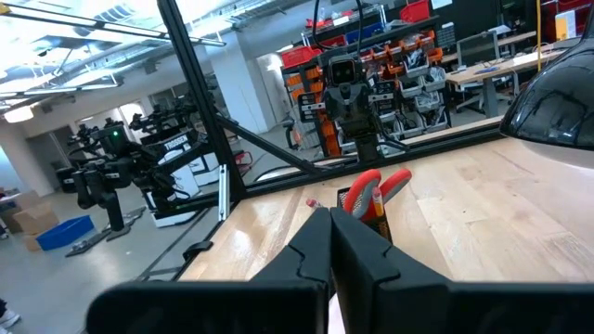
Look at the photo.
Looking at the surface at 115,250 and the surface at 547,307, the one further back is the surface at 115,250.
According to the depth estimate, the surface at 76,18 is 394.7 centimetres from the camera.
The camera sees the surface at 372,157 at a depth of 72.9 centimetres.
